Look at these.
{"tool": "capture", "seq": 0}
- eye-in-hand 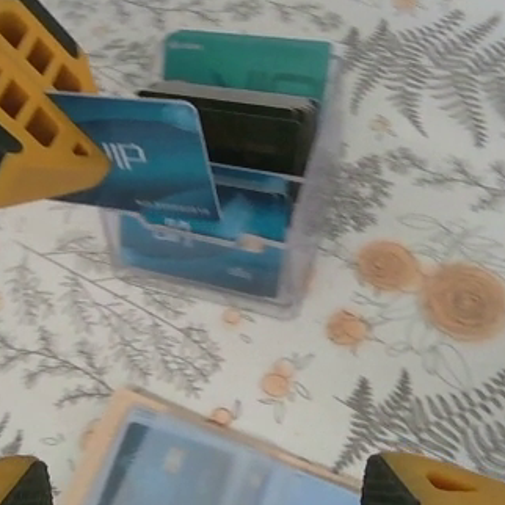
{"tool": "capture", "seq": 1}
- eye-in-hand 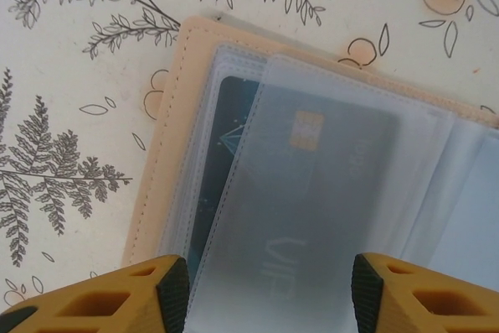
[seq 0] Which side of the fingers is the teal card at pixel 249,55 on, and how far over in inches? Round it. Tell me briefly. Something like 1 inch to the right.
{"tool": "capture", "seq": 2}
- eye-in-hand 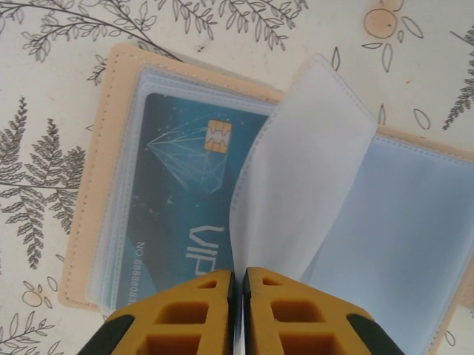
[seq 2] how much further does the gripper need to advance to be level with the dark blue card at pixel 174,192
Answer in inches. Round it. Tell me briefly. The dark blue card at pixel 174,192: 1 inch.
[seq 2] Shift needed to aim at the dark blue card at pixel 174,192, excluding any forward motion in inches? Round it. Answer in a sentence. Correction is 1 inch to the left and 1 inch up.
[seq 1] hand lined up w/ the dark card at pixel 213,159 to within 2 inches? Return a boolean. True
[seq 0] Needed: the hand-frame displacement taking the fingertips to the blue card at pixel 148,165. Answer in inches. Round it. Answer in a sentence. The move is 1 inch to the left, 0 inches up and 5 inches forward.
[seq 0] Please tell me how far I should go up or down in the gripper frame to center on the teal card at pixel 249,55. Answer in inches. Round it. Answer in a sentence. Moving 1 inch up aligns it.
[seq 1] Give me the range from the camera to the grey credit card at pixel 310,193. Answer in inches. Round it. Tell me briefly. Maybe 4 inches.
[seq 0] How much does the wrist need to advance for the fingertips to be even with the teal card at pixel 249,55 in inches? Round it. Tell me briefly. Approximately 10 inches.
